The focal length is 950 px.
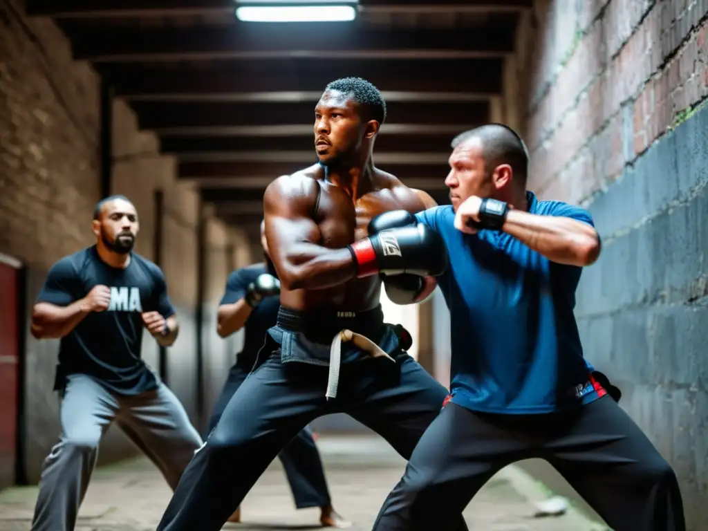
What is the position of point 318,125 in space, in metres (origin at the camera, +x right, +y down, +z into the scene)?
(-0.12, -0.46, 3.11)

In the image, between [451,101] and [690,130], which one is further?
[451,101]

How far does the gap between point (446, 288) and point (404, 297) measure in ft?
0.75

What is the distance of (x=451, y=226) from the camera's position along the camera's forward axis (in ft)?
8.84

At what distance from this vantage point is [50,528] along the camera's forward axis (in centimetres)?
367

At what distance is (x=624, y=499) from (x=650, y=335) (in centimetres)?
175

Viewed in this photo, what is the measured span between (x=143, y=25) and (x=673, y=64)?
535cm

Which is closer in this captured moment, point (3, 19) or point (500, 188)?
point (500, 188)

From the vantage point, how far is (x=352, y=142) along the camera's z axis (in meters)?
3.15

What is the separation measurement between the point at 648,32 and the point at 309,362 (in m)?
2.14

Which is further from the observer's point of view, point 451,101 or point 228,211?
point 228,211

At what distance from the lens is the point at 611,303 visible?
4727mm

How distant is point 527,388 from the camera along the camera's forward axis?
2479mm

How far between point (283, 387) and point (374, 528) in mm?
595

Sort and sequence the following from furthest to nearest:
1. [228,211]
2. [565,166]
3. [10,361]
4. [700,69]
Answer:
[228,211] > [10,361] > [565,166] > [700,69]

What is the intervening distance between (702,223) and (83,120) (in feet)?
21.4

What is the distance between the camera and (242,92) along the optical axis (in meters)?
8.97

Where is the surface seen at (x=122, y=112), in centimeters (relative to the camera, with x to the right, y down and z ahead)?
(-243, -161, 995)

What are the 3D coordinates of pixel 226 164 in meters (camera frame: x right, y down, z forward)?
(-1.74, -1.37, 12.93)

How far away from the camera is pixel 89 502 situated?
20.0 ft

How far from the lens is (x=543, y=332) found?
2.51 metres

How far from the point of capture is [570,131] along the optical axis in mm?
5602

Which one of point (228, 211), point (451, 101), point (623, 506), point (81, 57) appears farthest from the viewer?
point (228, 211)
